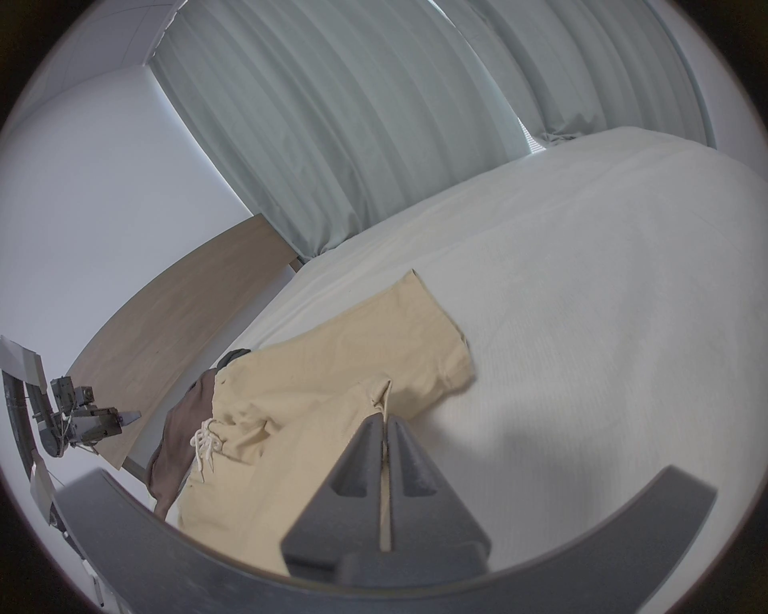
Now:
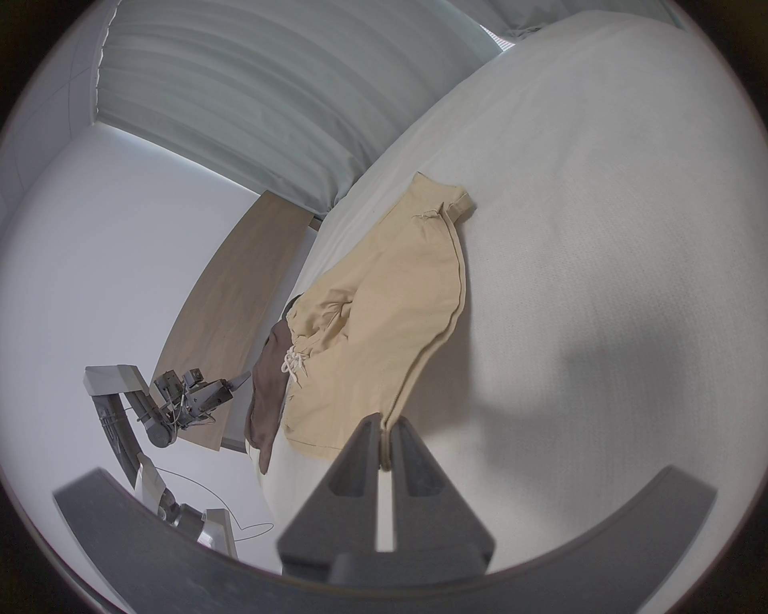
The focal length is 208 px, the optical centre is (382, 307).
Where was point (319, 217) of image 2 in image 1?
[302, 260]
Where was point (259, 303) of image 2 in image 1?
[206, 330]
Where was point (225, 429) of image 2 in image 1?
[130, 451]
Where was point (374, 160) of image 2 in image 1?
[373, 223]
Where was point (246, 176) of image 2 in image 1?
[246, 192]
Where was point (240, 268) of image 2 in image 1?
[201, 284]
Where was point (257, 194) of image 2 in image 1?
[250, 213]
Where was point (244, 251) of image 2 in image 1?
[212, 267]
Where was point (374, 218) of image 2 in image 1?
[347, 299]
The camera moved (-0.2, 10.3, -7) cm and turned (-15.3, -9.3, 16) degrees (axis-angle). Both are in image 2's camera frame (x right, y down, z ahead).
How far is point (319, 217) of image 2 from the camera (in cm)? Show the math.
Same point in image 1: (302, 260)
Lens distortion: small
Corrected for the turn = (302, 260) rotated by (15.3, 9.3, -16) degrees = (316, 223)
Shift in y = 223 - 217 = 6 px, too small to triangulate
Estimated depth ≈ 138.9 cm
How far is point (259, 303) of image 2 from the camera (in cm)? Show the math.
Same point in image 1: (206, 330)
Lens distortion: too large to triangulate
Estimated depth ≈ 99.2 cm
